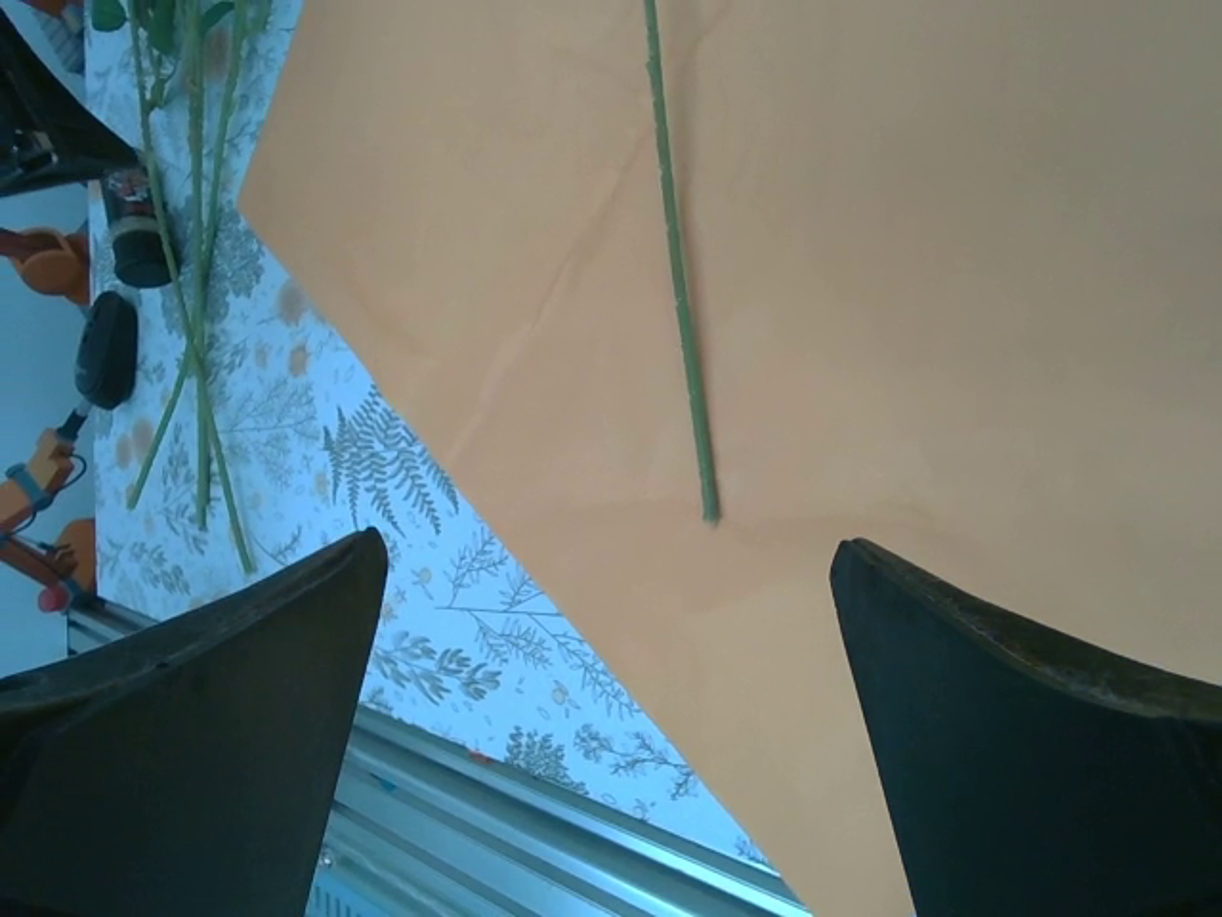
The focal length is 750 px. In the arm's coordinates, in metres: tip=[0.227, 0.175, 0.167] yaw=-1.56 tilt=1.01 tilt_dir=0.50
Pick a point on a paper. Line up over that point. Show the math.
Paper: at (951, 201)
Where the gripper would land: (866, 502)
Gap right in the picture: about 0.028 m
Gap up in the picture: about 0.104 m
Picture right, in the arm's axes = (cos(yaw), sin(yaw)) = (cos(-1.56), sin(-1.56)) = (0.011, -1.000)
Picture up, in the arm's axes = (-sin(yaw), cos(yaw)) = (1.000, 0.011)
Move = gap right * picture right + gap up * picture up = 0.028 * (0.011, -1.000) + 0.104 * (1.000, 0.011) = (0.104, -0.027) m
Target = tip + move = (0.227, 0.175) + (0.104, -0.027) = (0.331, 0.148) m
Distance to move = sqrt(0.104^2 + (-0.027)^2) = 0.107 m
Already lined up (within 0.02 m)? 0.107 >= 0.02, so no
